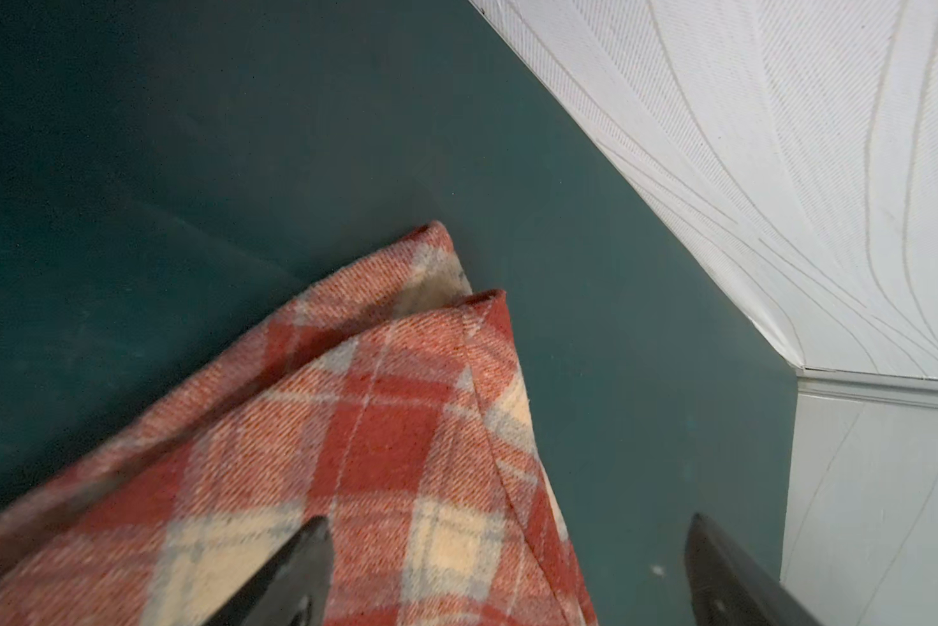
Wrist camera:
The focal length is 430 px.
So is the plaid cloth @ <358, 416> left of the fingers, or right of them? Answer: left
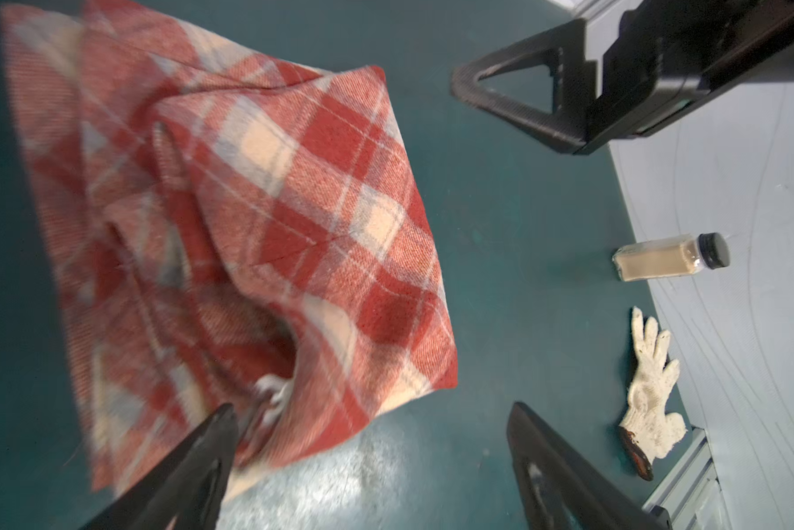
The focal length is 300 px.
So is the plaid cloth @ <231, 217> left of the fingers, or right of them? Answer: left
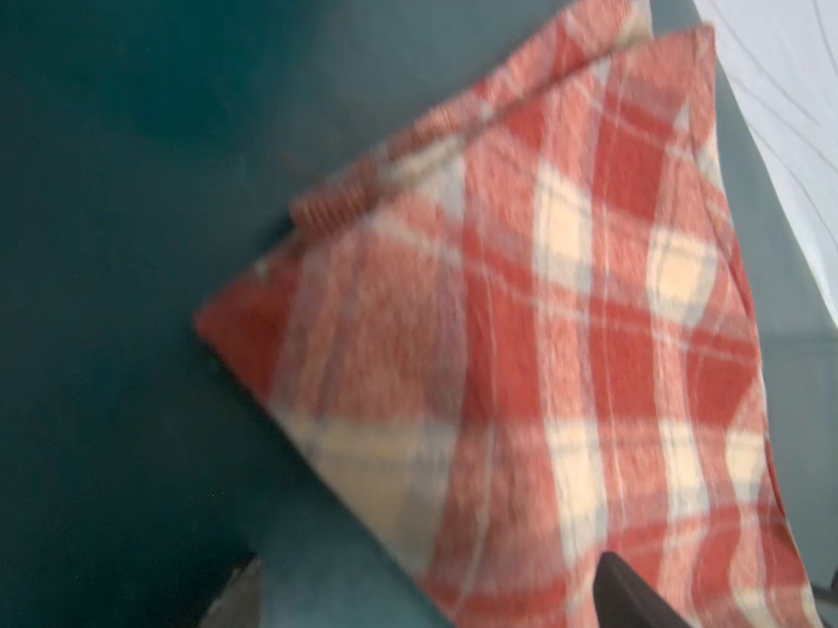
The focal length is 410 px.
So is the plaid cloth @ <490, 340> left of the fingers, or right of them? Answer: right
